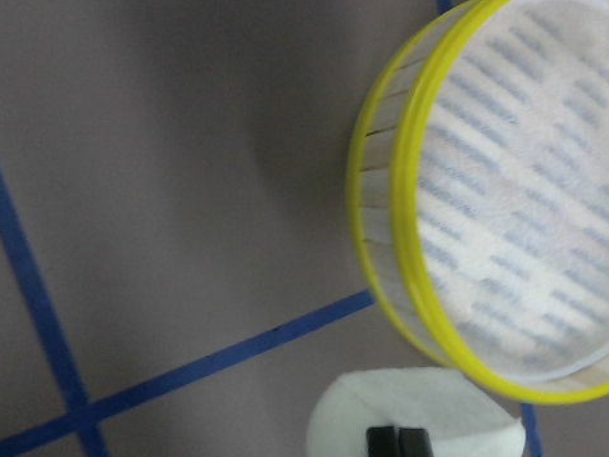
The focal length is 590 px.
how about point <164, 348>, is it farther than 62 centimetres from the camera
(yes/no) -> no
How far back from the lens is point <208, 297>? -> 30.0 centimetres
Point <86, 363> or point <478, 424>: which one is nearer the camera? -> point <478, 424>
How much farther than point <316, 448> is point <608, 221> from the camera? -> 13.3 centimetres
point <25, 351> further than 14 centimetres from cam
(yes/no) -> yes
